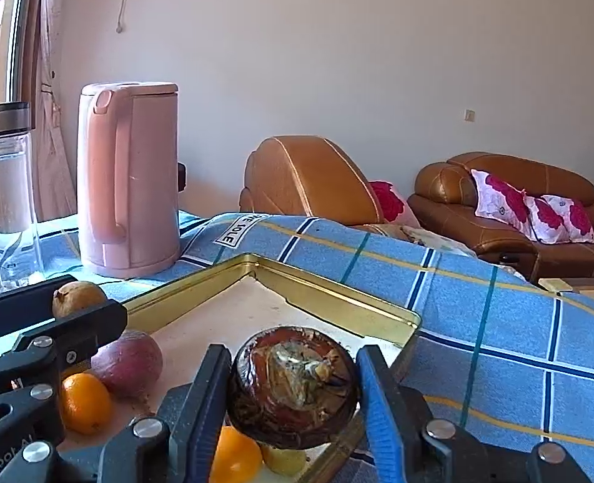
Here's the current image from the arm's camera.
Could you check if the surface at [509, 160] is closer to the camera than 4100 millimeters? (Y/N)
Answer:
Y.
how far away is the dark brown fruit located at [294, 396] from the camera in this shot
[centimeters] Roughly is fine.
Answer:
Approx. 10 centimeters.
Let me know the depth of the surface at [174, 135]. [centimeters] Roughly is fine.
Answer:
Approx. 43 centimeters.
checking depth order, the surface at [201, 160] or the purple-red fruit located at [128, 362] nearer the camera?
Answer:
The purple-red fruit located at [128, 362].
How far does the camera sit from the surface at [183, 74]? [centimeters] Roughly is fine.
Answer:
Approx. 221 centimeters.
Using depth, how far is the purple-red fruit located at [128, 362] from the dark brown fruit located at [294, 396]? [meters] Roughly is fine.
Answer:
Approx. 0.17 meters.
